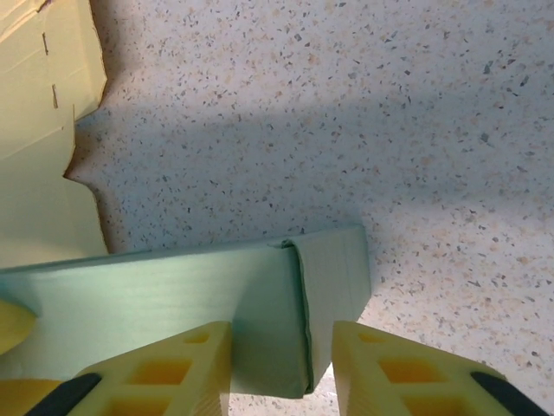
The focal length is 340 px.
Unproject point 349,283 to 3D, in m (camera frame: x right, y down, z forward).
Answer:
(0.028, 0.028, 0.133)

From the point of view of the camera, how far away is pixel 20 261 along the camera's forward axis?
0.300m

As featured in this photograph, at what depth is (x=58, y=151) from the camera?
0.276 m

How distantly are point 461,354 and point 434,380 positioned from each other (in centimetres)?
12.1

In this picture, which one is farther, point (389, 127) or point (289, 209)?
point (289, 209)

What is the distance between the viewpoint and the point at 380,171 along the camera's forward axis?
175mm

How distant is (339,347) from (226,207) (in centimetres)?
14.3

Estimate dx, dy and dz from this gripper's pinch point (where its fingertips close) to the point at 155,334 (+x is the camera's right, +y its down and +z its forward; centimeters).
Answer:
(-3.9, 0.3, 1.1)

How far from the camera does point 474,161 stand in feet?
0.518

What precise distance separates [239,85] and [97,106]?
123 mm

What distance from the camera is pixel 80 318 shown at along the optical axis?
11.7cm

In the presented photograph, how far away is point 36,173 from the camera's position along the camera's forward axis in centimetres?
28.8

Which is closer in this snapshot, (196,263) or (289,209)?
(196,263)

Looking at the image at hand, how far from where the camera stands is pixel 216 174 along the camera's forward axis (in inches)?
8.47

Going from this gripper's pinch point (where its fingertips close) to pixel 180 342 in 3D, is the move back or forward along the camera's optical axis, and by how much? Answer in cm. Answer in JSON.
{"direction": "back", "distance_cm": 1.7}

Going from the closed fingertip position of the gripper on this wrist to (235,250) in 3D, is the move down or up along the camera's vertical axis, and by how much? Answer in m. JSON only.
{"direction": "up", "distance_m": 0.024}

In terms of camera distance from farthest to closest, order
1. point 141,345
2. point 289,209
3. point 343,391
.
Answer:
point 289,209, point 141,345, point 343,391

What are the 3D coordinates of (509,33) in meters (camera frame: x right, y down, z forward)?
(0.104, -0.080, 0.151)

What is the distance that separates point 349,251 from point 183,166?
0.442 feet

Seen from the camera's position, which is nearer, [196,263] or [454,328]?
[196,263]

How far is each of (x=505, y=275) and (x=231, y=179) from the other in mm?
153

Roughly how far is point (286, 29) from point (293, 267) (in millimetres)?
160

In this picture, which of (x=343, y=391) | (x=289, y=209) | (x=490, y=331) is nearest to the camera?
(x=343, y=391)

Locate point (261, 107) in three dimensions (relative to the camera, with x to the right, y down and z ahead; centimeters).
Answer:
(-1.0, -6.1, 20.1)

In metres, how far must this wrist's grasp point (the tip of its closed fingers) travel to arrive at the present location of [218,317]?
0.019

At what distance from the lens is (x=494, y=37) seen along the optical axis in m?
0.153

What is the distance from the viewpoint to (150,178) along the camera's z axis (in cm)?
23.7
